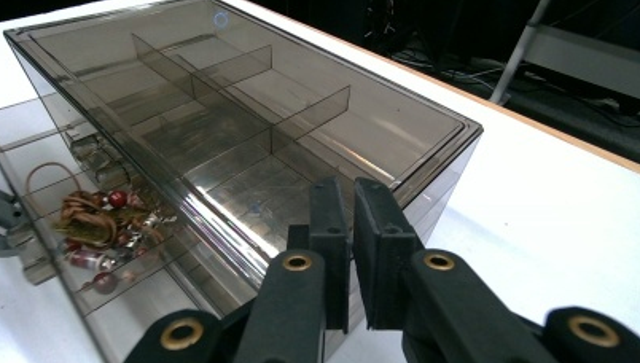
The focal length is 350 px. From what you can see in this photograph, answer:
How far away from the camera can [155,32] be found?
0.249 metres

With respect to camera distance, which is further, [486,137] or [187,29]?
[486,137]

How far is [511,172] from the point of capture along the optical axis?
304 millimetres

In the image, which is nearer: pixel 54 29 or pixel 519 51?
pixel 54 29

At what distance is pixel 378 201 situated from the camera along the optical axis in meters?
0.089

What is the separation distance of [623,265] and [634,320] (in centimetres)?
4.4

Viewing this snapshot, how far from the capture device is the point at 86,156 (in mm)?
153

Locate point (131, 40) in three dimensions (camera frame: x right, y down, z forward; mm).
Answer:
(-131, -98, 238)

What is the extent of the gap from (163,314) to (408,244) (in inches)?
6.74

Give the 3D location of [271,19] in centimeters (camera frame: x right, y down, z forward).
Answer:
(-7.0, -23.4, 49.9)

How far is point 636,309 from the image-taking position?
22.0 centimetres

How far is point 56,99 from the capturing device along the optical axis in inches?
6.97

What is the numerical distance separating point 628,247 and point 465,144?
197 millimetres

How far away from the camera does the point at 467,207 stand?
27.0cm

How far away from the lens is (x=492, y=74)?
6.223ft

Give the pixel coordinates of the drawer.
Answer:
(99, 271)

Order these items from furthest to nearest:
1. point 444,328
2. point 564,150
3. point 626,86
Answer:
1. point 626,86
2. point 564,150
3. point 444,328

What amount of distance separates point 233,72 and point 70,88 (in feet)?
0.315
